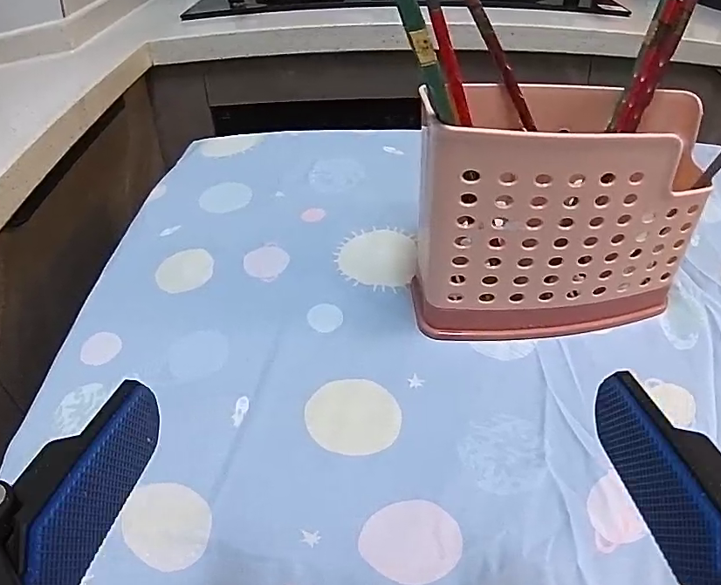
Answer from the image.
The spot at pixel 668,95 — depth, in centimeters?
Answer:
The range from the camera to the spot at pixel 668,95 is 28.7 cm.
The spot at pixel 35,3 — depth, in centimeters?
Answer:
The range from the camera to the spot at pixel 35,3 is 63.6 cm.
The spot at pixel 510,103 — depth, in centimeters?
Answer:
The range from the camera to the spot at pixel 510,103 is 28.8 cm.
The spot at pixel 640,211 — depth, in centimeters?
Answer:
The range from the camera to the spot at pixel 640,211 is 27.4 cm.
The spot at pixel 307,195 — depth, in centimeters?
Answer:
The range from the camera to the spot at pixel 307,195 is 45.4 cm.
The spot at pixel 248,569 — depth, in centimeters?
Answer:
The range from the camera to the spot at pixel 248,569 is 23.1 cm.
